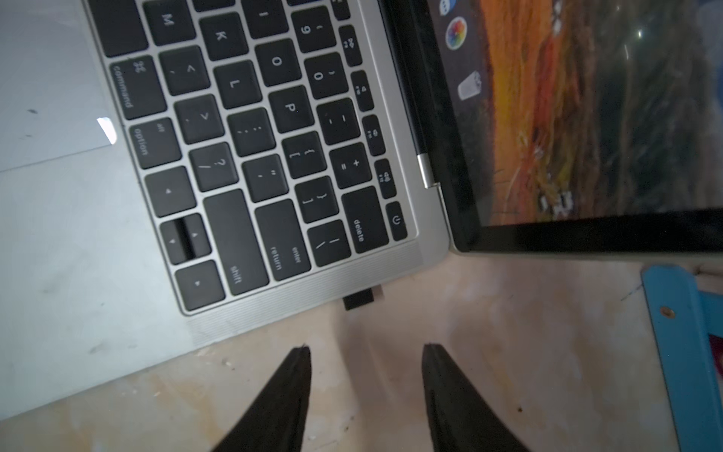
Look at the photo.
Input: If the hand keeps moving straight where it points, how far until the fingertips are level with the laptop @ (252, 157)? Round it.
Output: I'd say 5 cm.
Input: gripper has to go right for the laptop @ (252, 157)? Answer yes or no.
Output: No.
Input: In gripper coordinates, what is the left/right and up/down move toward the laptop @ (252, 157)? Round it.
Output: Move 5 cm left and 6 cm up.
